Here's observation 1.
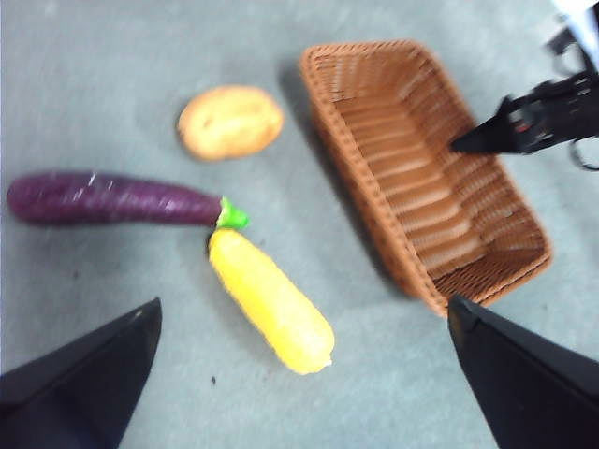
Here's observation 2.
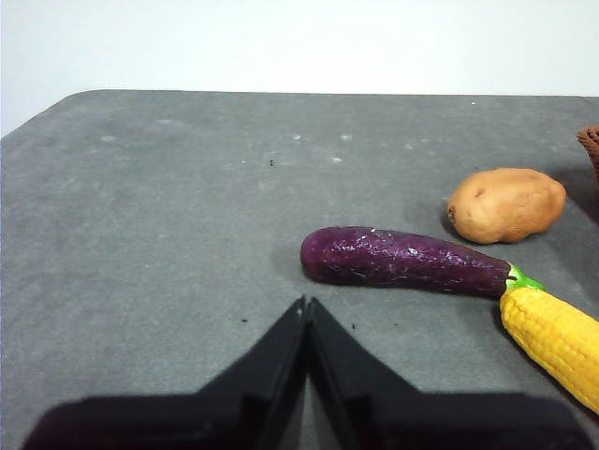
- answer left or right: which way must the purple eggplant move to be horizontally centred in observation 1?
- right
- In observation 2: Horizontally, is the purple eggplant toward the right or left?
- right
